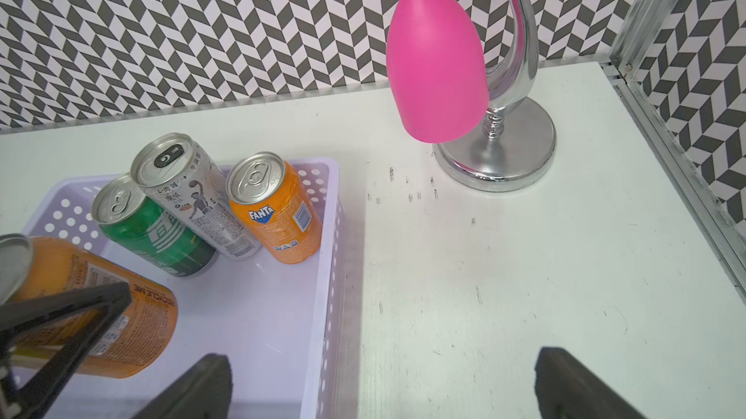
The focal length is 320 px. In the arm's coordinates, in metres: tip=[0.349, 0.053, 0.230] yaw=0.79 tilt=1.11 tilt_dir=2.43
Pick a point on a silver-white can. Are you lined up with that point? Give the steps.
Silver-white can: pixel (177, 174)
Going straight down, the gripper lands at: (402, 411)
Gap right in the picture ≈ -0.168 m
Gap up in the picture ≈ 0.142 m
Picture right, in the arm's axes = (cos(yaw), sin(yaw)) = (cos(0.79), sin(0.79)) = (0.704, 0.710)
Picture up, in the arm's axes = (-sin(yaw), cos(yaw)) = (-0.710, 0.704)
Move = gap right · picture right + gap up · picture up = -0.168 · (0.704, 0.710) + 0.142 · (-0.710, 0.704) = (-0.219, -0.019) m
Target = tip + move = (0.349, 0.053) + (-0.219, -0.019) = (0.130, 0.034) m
Distance to move = √((-0.219)² + (-0.019)²) = 0.220 m
Lined up (within 0.02 m)? 0.220 ≥ 0.02, so no
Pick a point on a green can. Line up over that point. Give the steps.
Green can: pixel (136, 223)
Going straight down, the gripper lands at: (402, 411)
Gap right in the picture ≈ -0.224 m
Gap up in the picture ≈ 0.123 m
Picture right, in the arm's axes = (cos(yaw), sin(yaw)) = (cos(0.79), sin(0.79)) = (0.704, 0.710)
Picture up, in the arm's axes = (-sin(yaw), cos(yaw)) = (-0.710, 0.704)
Move = gap right · picture right + gap up · picture up = -0.224 · (0.704, 0.710) + 0.123 · (-0.710, 0.704) = (-0.245, -0.072) m
Target = tip + move = (0.349, 0.053) + (-0.245, -0.072) = (0.104, -0.019) m
Distance to move = √((-0.245)² + (-0.072)²) = 0.255 m
Lined up before moving (within 0.02 m)? 0.255 ≥ 0.02, so no
